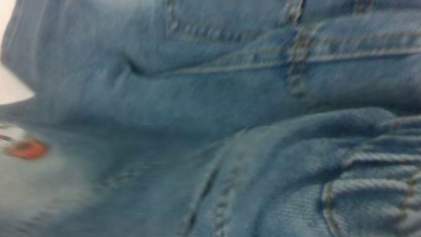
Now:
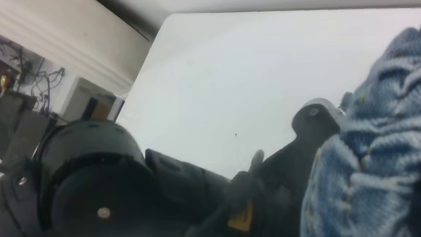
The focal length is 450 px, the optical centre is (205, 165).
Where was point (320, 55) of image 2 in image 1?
out of view
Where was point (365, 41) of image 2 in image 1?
out of view
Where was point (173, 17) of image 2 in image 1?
out of view
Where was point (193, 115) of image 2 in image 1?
out of view
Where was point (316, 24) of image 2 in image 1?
out of view
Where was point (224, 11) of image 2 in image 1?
out of view
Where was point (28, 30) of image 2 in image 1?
out of view
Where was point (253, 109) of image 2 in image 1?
out of view
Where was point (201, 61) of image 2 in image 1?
out of view
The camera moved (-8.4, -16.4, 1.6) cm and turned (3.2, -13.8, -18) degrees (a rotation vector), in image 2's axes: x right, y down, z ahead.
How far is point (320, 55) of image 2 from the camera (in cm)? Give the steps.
Match in image 1: out of view, so can't triangulate
Depth ~ 50.9 cm
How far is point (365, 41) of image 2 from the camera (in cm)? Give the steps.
Match in image 1: out of view, so can't triangulate
Depth ~ 46.5 cm
